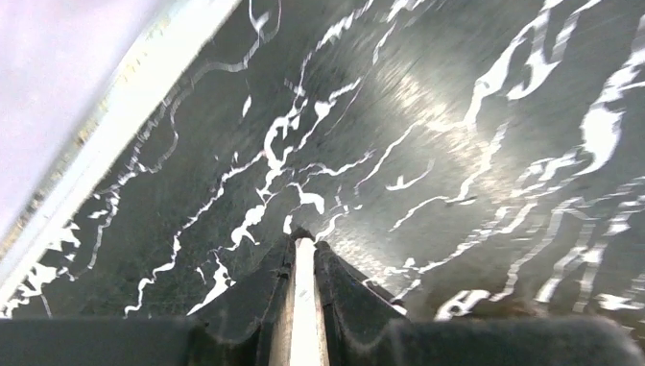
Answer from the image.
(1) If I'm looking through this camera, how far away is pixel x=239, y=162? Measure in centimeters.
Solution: It's roughly 22.7 cm from the lens.
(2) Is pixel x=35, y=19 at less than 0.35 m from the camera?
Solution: yes
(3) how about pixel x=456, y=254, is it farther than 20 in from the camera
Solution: no
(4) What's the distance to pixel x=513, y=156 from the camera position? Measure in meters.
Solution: Around 0.220 m.
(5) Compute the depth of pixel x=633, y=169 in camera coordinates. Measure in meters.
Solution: Roughly 0.219 m.
